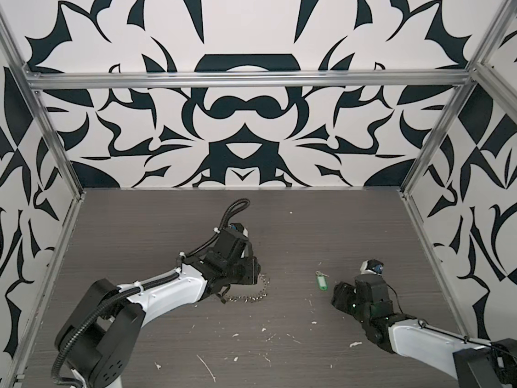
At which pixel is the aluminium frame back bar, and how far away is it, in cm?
(31, 80), 94.9 cm
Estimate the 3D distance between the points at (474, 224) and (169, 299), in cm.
86.9
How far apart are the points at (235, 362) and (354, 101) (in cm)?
81.3
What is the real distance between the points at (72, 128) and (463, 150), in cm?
117.0
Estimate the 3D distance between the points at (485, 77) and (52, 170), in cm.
127.2
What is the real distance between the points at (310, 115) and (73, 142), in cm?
76.5
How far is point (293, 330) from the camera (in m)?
0.912
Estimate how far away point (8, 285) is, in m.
0.913
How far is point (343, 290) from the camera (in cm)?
84.7
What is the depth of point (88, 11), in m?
0.844
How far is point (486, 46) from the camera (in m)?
0.886
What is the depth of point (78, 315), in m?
0.496
